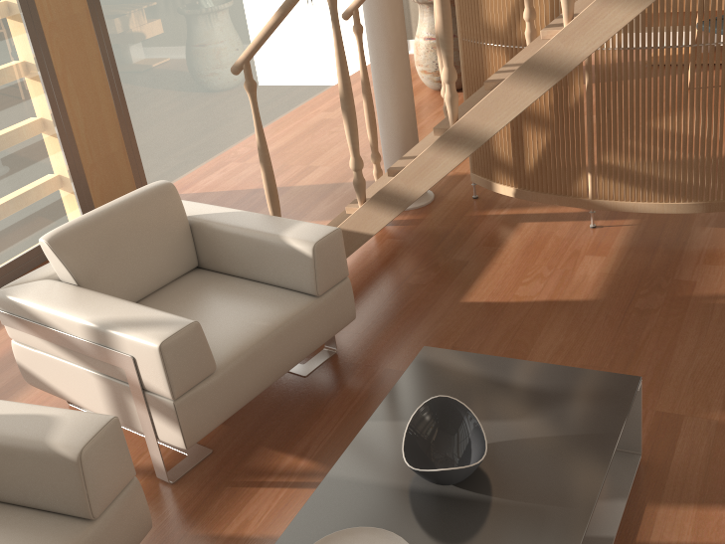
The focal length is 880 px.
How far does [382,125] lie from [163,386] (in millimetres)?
2342

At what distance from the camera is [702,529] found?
2424 mm

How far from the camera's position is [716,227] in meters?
4.04

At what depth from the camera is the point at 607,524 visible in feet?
8.11

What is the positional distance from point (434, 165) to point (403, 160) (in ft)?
0.89

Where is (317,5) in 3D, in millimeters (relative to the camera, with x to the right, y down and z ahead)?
(-357, -2130, 7019)

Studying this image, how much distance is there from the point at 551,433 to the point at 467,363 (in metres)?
0.44

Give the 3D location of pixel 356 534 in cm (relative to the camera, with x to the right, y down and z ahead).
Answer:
(-1, 64, 216)

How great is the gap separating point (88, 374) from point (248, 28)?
12.7 feet

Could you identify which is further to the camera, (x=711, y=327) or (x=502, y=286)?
(x=502, y=286)

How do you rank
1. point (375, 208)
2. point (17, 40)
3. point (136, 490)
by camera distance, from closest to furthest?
point (136, 490) → point (375, 208) → point (17, 40)

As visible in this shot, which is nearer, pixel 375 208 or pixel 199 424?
pixel 199 424

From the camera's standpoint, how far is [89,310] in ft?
9.35

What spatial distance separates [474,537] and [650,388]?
47.0 inches

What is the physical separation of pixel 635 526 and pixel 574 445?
1.12ft

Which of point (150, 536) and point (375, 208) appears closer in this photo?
point (150, 536)

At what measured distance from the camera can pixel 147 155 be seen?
544cm

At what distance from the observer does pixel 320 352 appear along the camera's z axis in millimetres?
3533

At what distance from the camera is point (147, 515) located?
2.43 metres

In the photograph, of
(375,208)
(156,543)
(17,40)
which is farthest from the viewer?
(17,40)

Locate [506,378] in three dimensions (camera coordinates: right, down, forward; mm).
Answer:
(438, 322, 2674)

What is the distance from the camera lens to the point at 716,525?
243 cm

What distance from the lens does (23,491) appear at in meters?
2.28
